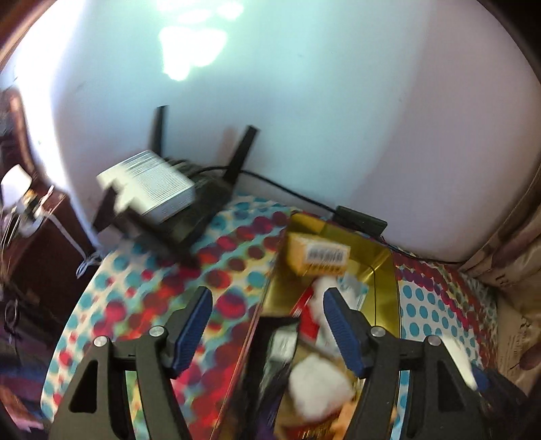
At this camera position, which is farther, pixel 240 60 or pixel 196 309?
pixel 240 60

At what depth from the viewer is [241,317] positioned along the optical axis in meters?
0.21

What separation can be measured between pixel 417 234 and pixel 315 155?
0.25m

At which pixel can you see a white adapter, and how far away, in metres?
(152, 190), 0.209 metres

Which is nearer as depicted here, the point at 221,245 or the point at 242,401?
the point at 242,401

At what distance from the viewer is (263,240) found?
11.07 inches

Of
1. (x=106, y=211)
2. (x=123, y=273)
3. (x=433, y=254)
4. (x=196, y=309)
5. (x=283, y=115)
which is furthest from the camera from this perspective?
(x=433, y=254)

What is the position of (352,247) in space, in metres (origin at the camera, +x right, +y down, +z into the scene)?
(0.116, 0.019, 0.267)

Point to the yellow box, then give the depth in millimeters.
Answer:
(318, 259), 182 millimeters

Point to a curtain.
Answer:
[514, 257]

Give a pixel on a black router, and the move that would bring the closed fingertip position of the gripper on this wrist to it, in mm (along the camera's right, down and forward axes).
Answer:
(189, 217), offset (-92, -55, 106)

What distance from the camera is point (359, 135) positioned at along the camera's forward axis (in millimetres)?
241

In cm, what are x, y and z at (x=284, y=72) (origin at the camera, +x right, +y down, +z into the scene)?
(2.2, -20.3, 20.4)

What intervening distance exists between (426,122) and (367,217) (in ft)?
0.63

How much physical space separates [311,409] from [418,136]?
0.34 meters

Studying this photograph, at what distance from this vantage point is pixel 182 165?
268mm

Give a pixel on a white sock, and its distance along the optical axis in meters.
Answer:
(318, 386), 0.134 meters

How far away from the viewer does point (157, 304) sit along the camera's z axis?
0.634 ft

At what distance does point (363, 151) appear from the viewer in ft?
0.84

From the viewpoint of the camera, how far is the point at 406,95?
17.8 cm

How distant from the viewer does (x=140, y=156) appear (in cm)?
24.9

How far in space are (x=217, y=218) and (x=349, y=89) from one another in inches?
9.77
